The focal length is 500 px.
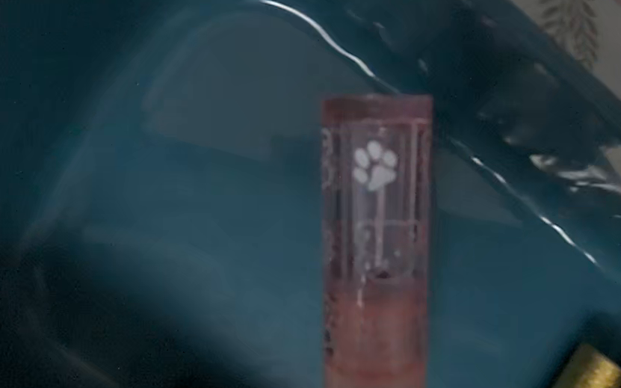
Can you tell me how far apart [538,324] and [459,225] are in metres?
0.047

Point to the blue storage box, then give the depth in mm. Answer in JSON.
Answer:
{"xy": [13, 20], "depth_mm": 118}

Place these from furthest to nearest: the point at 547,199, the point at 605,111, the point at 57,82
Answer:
the point at 547,199, the point at 57,82, the point at 605,111

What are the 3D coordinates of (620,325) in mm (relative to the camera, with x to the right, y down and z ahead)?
(117, 46, 174)

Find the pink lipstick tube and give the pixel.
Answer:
(373,261)

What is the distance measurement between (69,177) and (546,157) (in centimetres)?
15.0

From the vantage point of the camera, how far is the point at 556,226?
6.75 inches

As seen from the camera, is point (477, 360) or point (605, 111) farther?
point (477, 360)

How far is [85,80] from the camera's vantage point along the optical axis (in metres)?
0.157

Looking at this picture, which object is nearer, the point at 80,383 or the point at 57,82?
the point at 57,82

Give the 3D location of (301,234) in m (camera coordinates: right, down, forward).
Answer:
(-0.002, 0.013, 0.172)

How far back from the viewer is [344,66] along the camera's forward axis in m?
0.169

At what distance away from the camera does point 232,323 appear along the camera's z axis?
0.571 feet

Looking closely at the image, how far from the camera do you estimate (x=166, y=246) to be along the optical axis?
172mm

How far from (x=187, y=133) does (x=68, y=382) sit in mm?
82

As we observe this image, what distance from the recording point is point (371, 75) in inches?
6.63

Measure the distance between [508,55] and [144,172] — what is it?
11.6 centimetres

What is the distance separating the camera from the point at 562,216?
0.169m

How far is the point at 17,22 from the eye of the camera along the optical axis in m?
0.119
